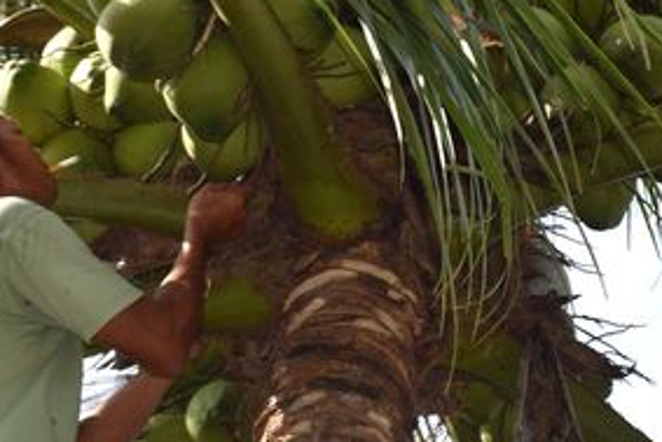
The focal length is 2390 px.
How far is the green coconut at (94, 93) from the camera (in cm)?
438.7
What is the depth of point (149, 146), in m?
4.348
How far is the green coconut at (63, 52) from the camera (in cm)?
453.9
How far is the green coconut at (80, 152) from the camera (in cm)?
442.6
